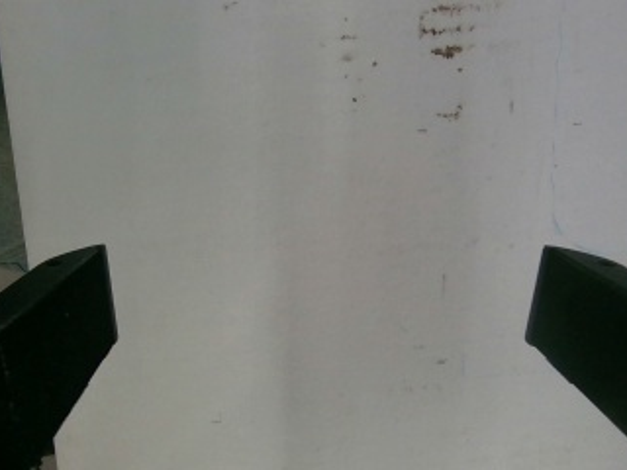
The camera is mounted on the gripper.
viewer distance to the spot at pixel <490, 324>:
10.3 inches
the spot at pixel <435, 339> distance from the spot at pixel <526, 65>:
6.4 inches
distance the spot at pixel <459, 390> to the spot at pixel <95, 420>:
8.7 inches
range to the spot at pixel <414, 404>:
10.4 inches
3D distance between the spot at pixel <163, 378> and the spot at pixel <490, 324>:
7.7 inches
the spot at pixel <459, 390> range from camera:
10.4 inches
